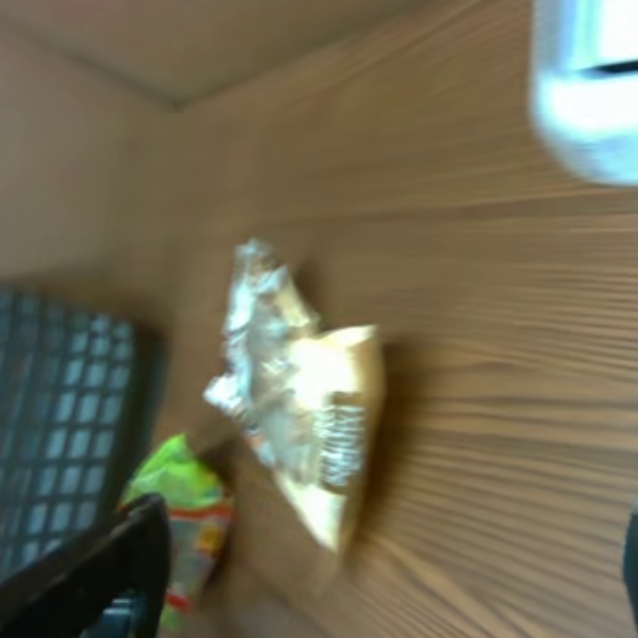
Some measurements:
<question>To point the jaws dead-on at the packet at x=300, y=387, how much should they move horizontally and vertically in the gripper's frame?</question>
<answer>left 6.5 cm, down 13.0 cm</answer>
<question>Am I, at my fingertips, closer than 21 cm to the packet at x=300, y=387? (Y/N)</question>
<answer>N</answer>
